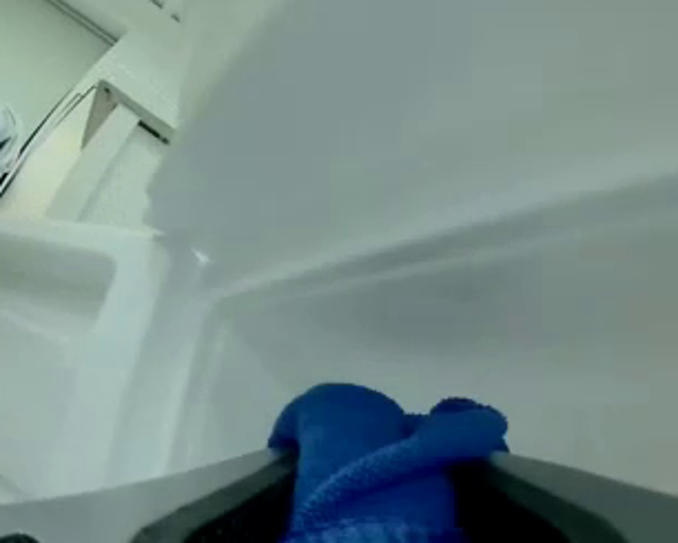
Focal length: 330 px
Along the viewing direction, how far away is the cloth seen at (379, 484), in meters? 0.07 m
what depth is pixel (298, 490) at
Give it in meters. 0.08 m
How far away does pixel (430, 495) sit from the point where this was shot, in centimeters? 7 cm
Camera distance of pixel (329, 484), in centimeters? 8 cm
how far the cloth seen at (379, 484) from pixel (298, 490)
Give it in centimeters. 2 cm
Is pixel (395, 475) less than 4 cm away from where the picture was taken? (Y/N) N
